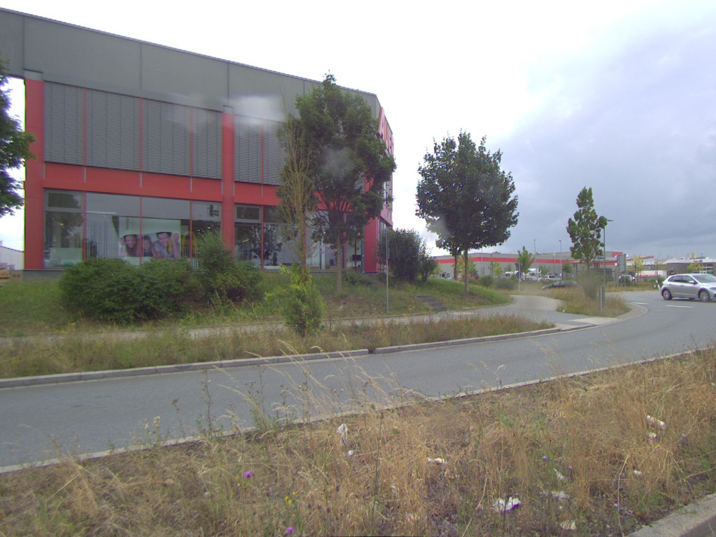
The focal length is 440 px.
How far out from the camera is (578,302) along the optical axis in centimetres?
1852

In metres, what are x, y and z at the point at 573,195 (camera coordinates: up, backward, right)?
(3.97, -24.40, 12.20)

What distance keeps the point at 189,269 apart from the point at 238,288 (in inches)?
72.4

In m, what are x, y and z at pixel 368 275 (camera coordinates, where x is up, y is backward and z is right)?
(-0.35, -23.14, 0.61)

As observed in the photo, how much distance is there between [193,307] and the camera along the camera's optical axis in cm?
1550

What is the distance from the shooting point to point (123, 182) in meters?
21.2

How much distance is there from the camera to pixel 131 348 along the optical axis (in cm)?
807

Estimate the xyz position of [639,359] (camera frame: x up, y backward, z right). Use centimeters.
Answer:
(-142, -692, 458)

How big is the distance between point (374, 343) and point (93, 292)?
8669 millimetres

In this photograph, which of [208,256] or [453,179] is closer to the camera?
[208,256]

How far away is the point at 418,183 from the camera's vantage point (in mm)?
21932

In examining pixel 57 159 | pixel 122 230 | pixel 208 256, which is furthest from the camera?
pixel 122 230

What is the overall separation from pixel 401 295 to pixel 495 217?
674cm

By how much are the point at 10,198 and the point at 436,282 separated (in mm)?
18750

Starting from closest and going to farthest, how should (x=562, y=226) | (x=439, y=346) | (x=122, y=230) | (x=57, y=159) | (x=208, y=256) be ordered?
(x=439, y=346), (x=208, y=256), (x=57, y=159), (x=122, y=230), (x=562, y=226)

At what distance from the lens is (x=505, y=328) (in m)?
12.3

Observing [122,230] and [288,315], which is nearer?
[288,315]

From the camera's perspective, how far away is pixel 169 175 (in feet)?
72.8

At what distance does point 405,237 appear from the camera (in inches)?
959

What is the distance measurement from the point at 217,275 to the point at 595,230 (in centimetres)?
2010

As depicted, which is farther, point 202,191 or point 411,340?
point 202,191

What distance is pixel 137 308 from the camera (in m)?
14.1

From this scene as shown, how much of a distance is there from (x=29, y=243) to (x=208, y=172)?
321 inches
